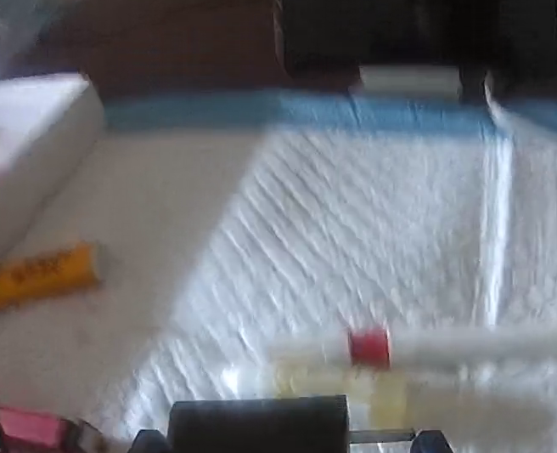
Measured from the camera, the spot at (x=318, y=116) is 11.1 in away.
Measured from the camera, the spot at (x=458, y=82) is 10.5 in away.
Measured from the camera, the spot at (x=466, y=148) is 9.5 in away.
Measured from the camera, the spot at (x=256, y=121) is 11.5 in away.
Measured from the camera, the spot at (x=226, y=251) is 8.9 in away.
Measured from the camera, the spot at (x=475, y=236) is 8.0 in away.
